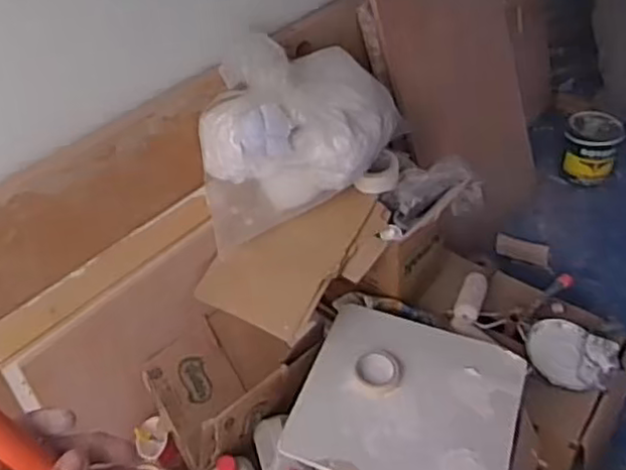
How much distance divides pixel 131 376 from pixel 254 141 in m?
0.635

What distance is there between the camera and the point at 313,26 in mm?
1742

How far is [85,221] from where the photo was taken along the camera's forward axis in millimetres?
1442

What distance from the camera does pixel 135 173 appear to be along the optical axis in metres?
1.481

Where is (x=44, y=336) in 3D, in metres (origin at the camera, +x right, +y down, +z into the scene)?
(-0.599, 0.221, 1.450)

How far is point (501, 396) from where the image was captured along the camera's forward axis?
1471 millimetres

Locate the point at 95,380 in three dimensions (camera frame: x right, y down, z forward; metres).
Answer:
(-0.510, 0.331, 1.539)

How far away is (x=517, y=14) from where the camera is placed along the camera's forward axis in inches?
95.58

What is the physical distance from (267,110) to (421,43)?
715mm

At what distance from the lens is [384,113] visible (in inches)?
61.32

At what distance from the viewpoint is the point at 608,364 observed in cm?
166.7

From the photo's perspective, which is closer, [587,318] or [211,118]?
[211,118]

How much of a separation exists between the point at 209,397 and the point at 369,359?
43.1cm

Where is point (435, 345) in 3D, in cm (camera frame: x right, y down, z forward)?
(26.2, 23.3, 156.1)

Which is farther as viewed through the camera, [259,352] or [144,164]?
[259,352]

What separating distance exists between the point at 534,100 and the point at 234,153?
63.31 inches

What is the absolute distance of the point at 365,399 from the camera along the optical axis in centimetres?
146.5

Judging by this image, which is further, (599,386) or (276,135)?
(599,386)

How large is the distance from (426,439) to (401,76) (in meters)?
1.063

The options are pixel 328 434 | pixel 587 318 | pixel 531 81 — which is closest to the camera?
pixel 328 434

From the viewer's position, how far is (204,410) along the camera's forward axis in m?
1.662

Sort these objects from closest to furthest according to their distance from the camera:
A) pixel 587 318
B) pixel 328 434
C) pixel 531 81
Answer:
pixel 328 434 < pixel 587 318 < pixel 531 81

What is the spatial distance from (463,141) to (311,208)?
75.4cm
